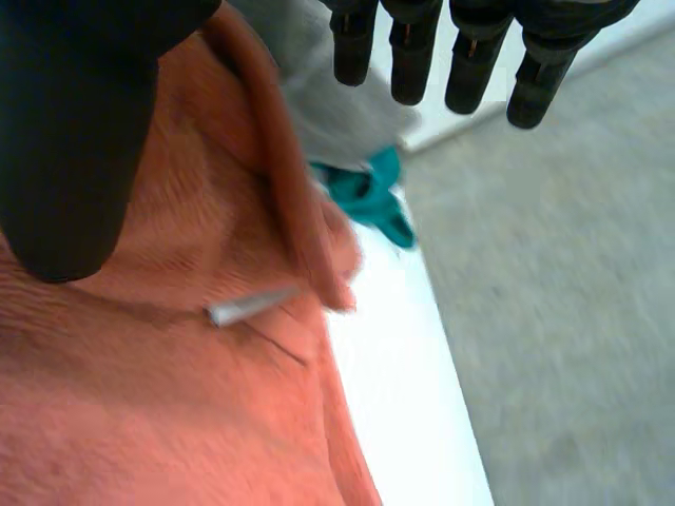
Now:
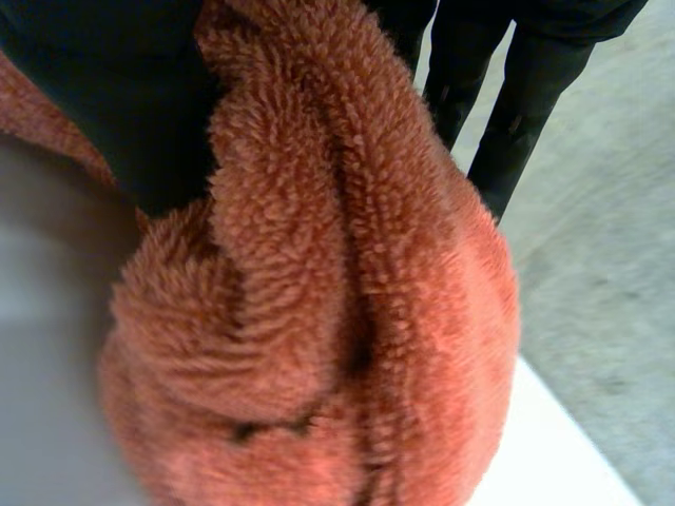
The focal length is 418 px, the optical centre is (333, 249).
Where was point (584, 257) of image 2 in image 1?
[623, 471]
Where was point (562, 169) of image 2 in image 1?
[631, 358]
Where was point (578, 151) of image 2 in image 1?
[657, 346]
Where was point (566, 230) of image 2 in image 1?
[612, 429]
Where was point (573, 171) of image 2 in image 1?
[643, 366]
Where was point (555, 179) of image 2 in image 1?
[618, 366]
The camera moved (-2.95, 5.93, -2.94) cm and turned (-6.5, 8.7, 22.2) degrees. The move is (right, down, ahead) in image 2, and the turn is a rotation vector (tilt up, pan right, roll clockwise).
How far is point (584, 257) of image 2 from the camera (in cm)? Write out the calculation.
Match in image 1: (623, 471)
Lens distortion: small
With the camera's turn undone = (623, 471) rotated by (6.5, -8.7, -22.2) degrees = (575, 301)
Shift in y = 301 - 257 = 44 px
Pixels from centre = 301 - 249 = 52 px
Depth = (focal length * move down - pixels from centre * move ahead) / shift = (418 * 5.93 - 52 * (-2.94)) / 44 = (2478.74 - (-152.88)) / 44 = 2631.62 / 44 = 59.8 cm
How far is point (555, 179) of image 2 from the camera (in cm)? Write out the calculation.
Match in image 1: (618, 366)
Lens distortion: small
With the camera's turn undone = (618, 366) rotated by (6.5, -8.7, -22.2) degrees = (544, 217)
Shift in y = 217 - 179 = 38 px
Pixels from centre = 217 - 249 = -32 px
Depth = (focal length * move down - pixels from centre * move ahead) / shift = (418 * 5.93 - (-32) * (-2.94)) / 38 = (2478.74 - 94.08) / 38 = 2384.66 / 38 = 62.8 cm
